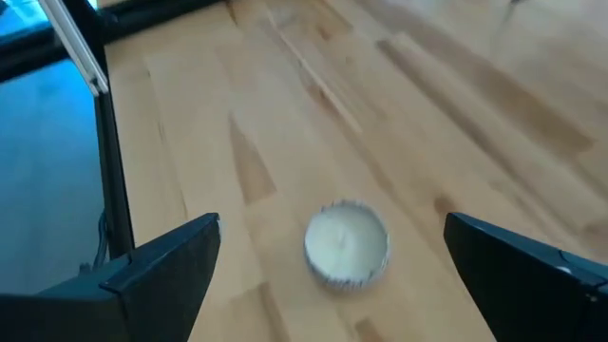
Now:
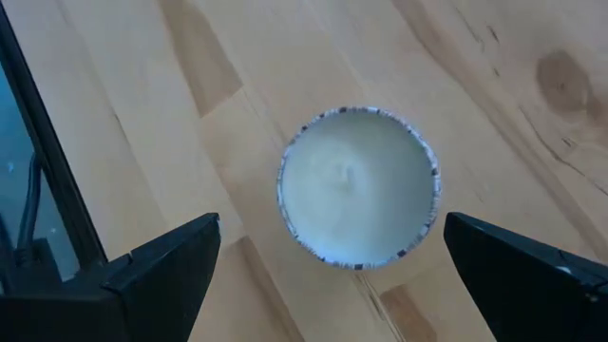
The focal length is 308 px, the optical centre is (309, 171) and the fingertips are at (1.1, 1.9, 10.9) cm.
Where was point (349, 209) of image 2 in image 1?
[342, 256]
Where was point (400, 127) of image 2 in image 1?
[371, 214]
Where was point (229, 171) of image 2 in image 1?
[260, 240]
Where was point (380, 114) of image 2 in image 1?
[362, 206]
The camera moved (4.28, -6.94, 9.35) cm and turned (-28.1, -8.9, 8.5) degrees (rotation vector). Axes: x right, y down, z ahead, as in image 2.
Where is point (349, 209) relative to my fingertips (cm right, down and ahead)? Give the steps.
Match in image 1: (342, 256)
Lens distortion: small
Corrected for the turn = (342, 256) rotated by (28.1, 8.9, -8.5) degrees = (393, 92)
Disparity in y = 92 - 209 = -117 px
Pixels from centre = 92 - 171 = -79 px
Depth = (focal length * move down - pixels from centre * move ahead) / disparity = (308 * (-6.94) - (-79) * 9.35) / (-117) = (-2137.52 - (-738.65)) / (-117) = -1398.87 / (-117) = 12.0 cm
Right of the camera = (x - centre x) * depth / focal length = (349 - 309) * 12.0 / 308 = 1.6 cm
Down from the camera = (y - centre y) * depth / focal length = (209 - 171) * 12.0 / 308 = 1.5 cm
From the fingertips = (right, down, depth) - fingertips = (1.6, 1.5, 12.0) - (1.1, 1.9, 10.9) = (0.5, -0.4, 1.1) cm
If I closed now, would that point be between the fingertips? maybe
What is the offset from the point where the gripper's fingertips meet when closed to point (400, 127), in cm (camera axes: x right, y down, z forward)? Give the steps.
Match in image 1: (371, 214)
Lens distortion: small
Corrected for the turn = (371, 214) rotated by (28.1, 8.9, -8.5) degrees = (424, 41)
Disparity in y = 41 - 127 = -86 px
Pixels from centre = 41 - 171 = -130 px
Depth = (focal length * move down - pixels from centre * move ahead) / disparity = (308 * (-6.94) - (-130) * 9.35) / (-86) = (-2137.52 - (-1215.5)) / (-86) = -922.02 / (-86) = 10.7 cm
Right of the camera = (x - centre x) * depth / focal length = (400 - 309) * 10.7 / 308 = 3.2 cm
Down from the camera = (y - centre y) * depth / focal length = (127 - 171) * 10.7 / 308 = -1.5 cm
From the fingertips = (right, down, depth) - fingertips = (3.2, -1.5, 10.7) - (1.1, 1.9, 10.9) = (2.1, -3.4, -0.2) cm
If I closed now, would that point be between the fingertips? no
